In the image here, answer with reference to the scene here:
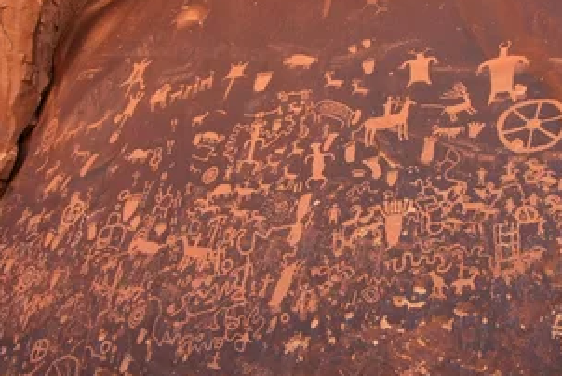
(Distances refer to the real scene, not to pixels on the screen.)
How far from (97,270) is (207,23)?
6.00 feet

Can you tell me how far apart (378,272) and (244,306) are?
0.65 metres

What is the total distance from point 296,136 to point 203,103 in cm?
79

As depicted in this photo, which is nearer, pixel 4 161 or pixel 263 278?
pixel 263 278

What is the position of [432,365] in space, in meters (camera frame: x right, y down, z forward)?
(0.60, 0.70, 3.32)

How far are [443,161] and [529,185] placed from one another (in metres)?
0.45

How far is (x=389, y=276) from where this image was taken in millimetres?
3635

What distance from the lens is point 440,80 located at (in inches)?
166

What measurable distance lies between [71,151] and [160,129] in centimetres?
73

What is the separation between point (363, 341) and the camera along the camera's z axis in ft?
11.5

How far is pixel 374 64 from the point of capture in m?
4.49

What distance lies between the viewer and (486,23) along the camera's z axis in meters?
4.33

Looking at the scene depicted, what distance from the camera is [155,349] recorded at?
13.2ft

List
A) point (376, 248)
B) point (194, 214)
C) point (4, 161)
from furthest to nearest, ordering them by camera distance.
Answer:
1. point (4, 161)
2. point (194, 214)
3. point (376, 248)

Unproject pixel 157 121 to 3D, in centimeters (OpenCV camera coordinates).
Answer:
(-73, -39, 509)

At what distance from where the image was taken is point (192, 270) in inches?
165

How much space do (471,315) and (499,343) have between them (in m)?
0.17

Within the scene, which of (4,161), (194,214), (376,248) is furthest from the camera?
(4,161)

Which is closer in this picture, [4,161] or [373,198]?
[373,198]

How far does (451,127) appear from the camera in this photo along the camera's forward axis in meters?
4.01

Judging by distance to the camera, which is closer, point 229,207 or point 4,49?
point 229,207

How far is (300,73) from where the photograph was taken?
4.73 meters

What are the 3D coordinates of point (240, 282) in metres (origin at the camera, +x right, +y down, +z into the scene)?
(-0.18, 0.44, 4.01)
